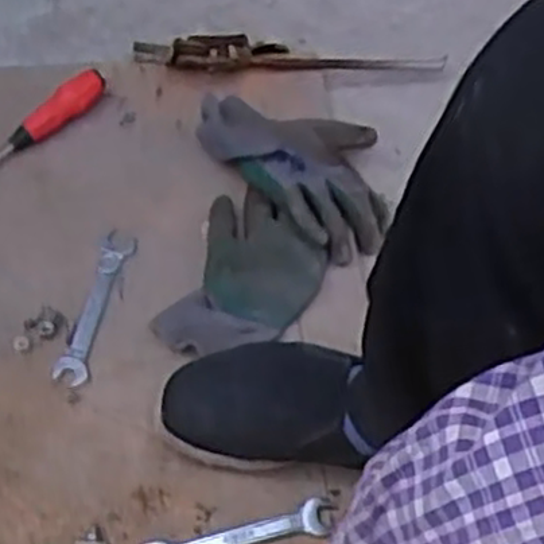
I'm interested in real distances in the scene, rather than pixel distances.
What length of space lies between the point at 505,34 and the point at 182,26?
715mm

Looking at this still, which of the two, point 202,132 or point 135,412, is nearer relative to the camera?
point 135,412

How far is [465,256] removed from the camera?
429 millimetres

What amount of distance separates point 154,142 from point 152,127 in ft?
0.074

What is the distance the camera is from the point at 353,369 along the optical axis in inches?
28.21

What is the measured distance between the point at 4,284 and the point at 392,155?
39.8 centimetres

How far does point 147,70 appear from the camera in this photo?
0.965m

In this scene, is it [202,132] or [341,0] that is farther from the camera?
[341,0]

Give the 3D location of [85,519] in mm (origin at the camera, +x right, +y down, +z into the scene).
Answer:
(-141, 187, 701)

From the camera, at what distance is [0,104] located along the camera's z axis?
3.060 feet

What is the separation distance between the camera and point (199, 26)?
1.050m

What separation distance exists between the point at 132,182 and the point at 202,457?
0.280 meters

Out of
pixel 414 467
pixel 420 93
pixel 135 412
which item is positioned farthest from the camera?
pixel 420 93

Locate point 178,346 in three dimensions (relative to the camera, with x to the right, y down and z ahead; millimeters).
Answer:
(-78, 62, 779)

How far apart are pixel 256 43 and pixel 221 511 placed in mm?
514

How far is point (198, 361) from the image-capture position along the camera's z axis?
2.472 feet

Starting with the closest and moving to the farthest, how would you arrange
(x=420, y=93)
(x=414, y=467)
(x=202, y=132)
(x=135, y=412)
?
(x=414, y=467)
(x=135, y=412)
(x=202, y=132)
(x=420, y=93)

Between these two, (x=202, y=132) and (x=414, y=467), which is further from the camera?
(x=202, y=132)

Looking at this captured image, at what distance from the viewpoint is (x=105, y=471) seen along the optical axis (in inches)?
28.50

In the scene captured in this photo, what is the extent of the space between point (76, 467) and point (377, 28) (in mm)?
609

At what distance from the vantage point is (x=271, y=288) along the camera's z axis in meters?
0.812

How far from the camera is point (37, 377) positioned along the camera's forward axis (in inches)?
30.51

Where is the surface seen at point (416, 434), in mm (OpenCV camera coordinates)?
(61, 69, 406)
